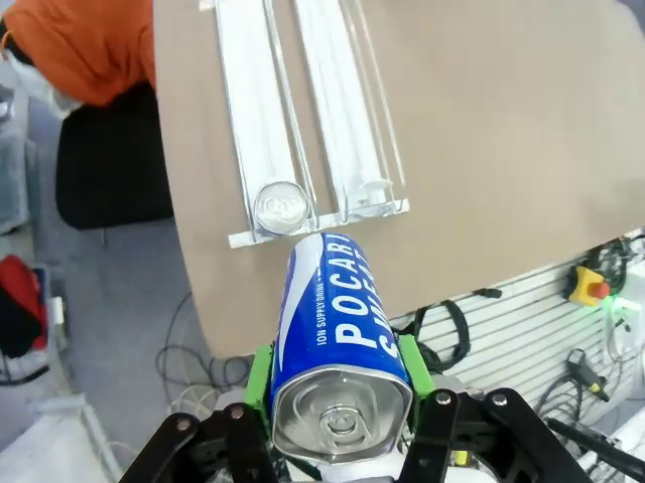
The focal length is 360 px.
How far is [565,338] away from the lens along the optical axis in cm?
73.7

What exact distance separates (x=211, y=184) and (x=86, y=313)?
1200mm

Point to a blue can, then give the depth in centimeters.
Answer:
[342, 343], 11.3 centimeters

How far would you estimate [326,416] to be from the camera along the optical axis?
106mm

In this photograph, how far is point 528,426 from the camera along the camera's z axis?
86 millimetres

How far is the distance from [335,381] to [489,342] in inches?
27.29

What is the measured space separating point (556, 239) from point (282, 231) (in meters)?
0.495

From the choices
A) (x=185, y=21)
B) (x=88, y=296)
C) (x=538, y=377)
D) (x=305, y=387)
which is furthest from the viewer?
(x=88, y=296)

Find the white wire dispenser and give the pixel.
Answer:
(344, 112)

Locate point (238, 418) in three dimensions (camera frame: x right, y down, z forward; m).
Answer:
(-0.027, 0.047, 0.100)

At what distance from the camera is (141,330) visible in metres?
1.297

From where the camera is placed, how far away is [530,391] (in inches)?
28.59

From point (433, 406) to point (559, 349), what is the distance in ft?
2.765

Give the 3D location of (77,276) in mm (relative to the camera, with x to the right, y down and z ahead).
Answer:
(-1030, 66, 1239)

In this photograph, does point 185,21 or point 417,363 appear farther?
point 185,21

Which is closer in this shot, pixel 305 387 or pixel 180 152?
pixel 305 387

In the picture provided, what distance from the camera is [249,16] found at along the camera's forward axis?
17.44 inches

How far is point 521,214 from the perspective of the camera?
0.539 meters

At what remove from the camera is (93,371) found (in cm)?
126.1
